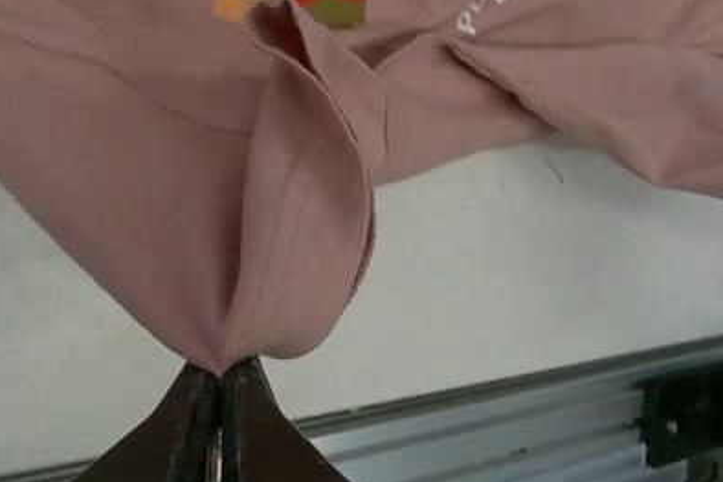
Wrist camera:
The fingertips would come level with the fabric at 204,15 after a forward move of 21.7 centimeters.
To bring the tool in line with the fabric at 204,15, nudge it left.
